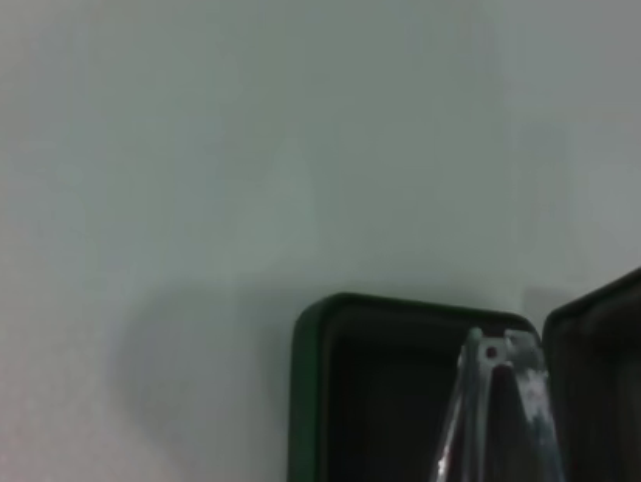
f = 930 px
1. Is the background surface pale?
Yes, the background surface is a pale grey.
2. What's the 3D distance the case at (329, 447) to the surface at (202, 416), in centimetres?
3.0 cm
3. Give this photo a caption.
Gripper over dark containers
4. If I'm looking through this camera, how far away is the surface at (263, 134), in centimetres?
24.7 cm
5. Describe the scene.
A blurry view shows a pale, mostly bare surface with soft shadows. At the bottom is a dark container with a green outer edge, and part of another dark container shows at the right edge. A metallic gripper reaches in from the bottom, in front of the containers.
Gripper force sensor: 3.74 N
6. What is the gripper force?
3.74 N
7. Depth reading at the case at (329, 447), in centimetres?
21.8 cm
